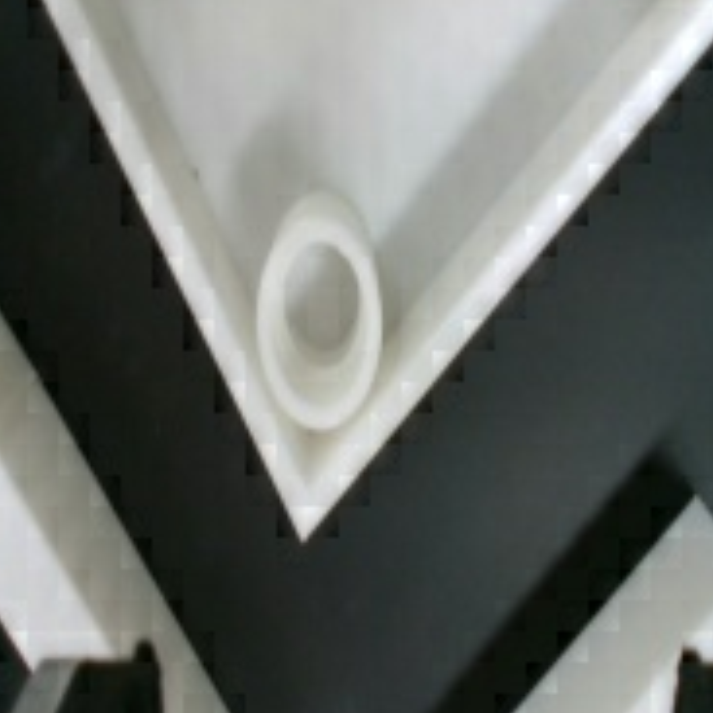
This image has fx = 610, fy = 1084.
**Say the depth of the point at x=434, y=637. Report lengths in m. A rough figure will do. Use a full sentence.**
Relative to the camera, the point at x=434, y=637 sits at a depth of 0.21m.

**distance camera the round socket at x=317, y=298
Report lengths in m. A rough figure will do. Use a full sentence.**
The camera sees the round socket at x=317, y=298 at a depth of 0.19m.

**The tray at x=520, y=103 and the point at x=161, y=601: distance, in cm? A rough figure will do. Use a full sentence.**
The point at x=161, y=601 lies at a distance from the tray at x=520, y=103 of about 14cm.

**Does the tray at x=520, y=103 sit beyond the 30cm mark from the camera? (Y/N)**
N

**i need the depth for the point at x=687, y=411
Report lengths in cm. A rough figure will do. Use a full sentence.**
The estimated depth of the point at x=687, y=411 from the camera is 20cm.

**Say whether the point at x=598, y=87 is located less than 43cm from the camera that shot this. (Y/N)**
Y

